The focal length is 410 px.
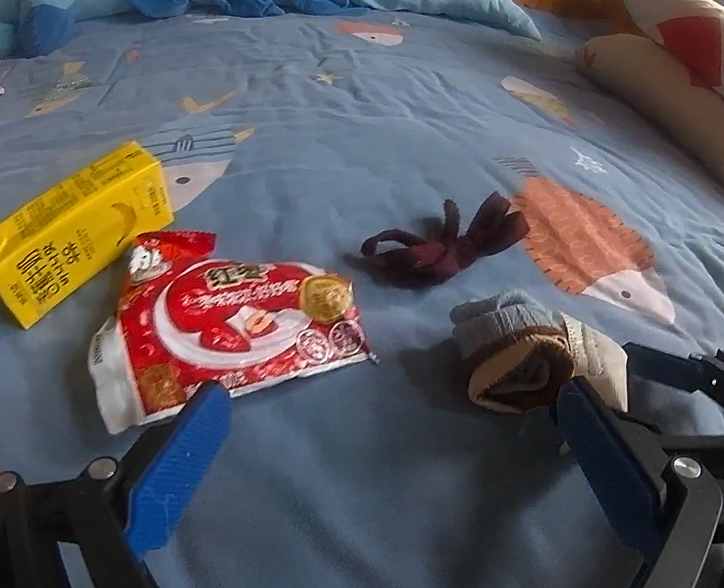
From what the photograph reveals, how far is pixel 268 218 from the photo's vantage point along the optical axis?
0.846ft

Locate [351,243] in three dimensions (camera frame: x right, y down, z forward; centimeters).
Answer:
(-0.7, -3.1, 25.2)

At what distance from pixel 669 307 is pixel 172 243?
344 mm

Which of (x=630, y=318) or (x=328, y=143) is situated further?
(x=328, y=143)

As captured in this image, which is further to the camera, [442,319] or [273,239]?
[273,239]

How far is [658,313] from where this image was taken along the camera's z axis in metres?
0.241

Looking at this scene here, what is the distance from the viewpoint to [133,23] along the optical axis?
1.977ft

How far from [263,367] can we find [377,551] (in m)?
0.086

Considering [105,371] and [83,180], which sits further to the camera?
[83,180]

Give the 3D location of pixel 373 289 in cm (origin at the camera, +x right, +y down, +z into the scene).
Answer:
(0.7, -0.2, 23.0)

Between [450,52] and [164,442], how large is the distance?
0.749 meters

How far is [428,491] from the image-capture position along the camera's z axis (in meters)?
0.153

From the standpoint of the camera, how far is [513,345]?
16.0cm

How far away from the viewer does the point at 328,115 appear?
383 mm

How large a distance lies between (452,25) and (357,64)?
0.464 m

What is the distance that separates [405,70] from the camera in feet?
1.690

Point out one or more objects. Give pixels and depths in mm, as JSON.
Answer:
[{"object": "blue bedspread", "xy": [393, 125], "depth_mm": 385}, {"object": "dark red sock", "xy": [446, 244], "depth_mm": 249}, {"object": "yellow drink carton", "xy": [78, 232], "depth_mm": 179}]

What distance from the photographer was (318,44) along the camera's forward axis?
1.848 ft
